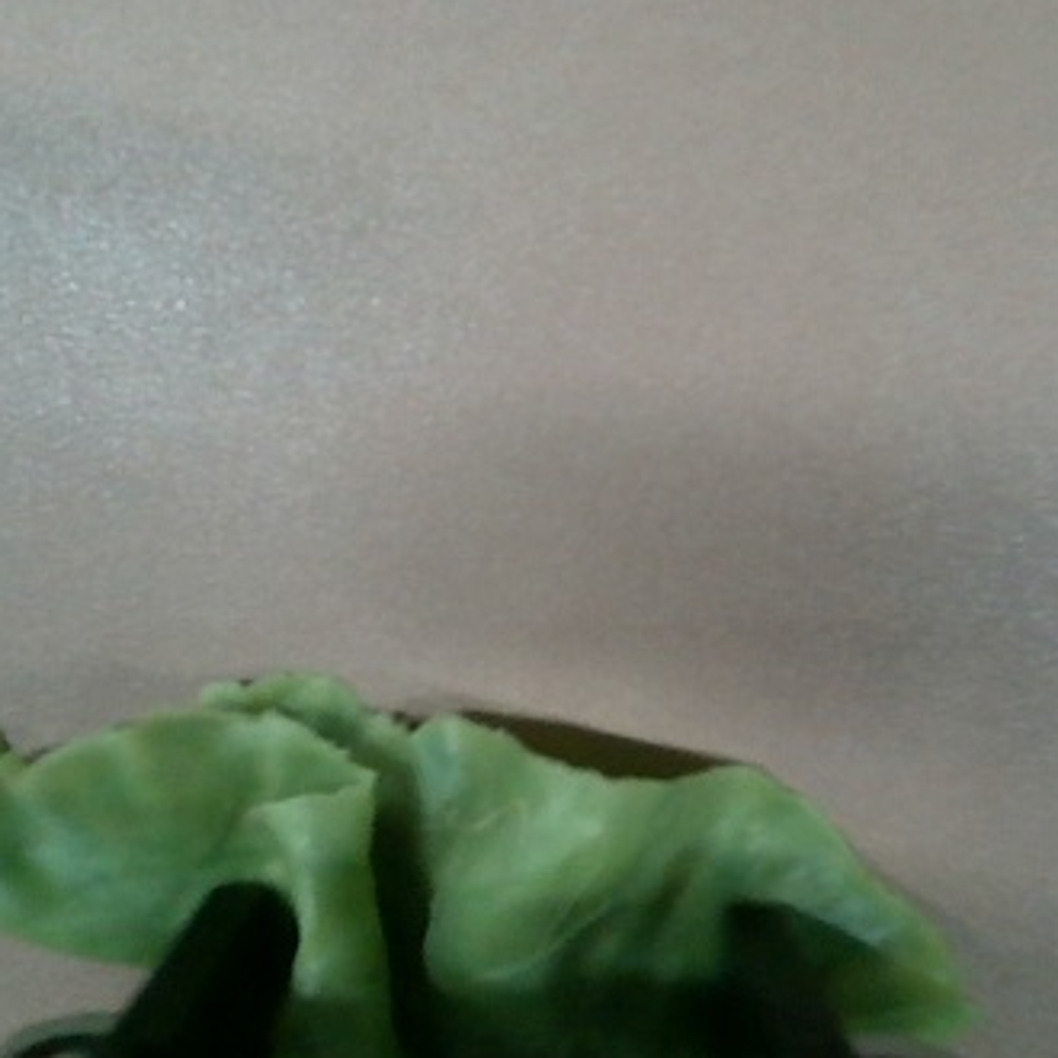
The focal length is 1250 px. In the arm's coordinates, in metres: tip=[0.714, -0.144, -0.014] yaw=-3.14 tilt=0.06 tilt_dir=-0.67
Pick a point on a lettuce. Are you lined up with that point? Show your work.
Lettuce: pixel (469, 969)
Going straight down, the gripper lands at: (493, 990)
Error right in the picture: about 0.002 m
Error up in the picture: about 0.017 m
Picture right, in the arm's axes = (cos(yaw), sin(yaw)) = (cos(-3.14), sin(-3.14)) = (-1.000, -0.002)
Picture up, in the arm's axes = (-sin(yaw), cos(yaw)) = (0.002, -1.000)
Move = error right * picture right + error up * picture up = 0.002 * (-1.000, -0.002) + 0.017 * (0.002, -1.000) = (-0.002, -0.017) m
Goal = tip + move = (0.714, -0.144) + (-0.002, -0.017) = (0.712, -0.161) m
Length of the move = sqrt((-0.002)^2 + (-0.017)^2) = 0.017 m
Lined up (within 0.02 m)? 0.017 < 0.02, so yes
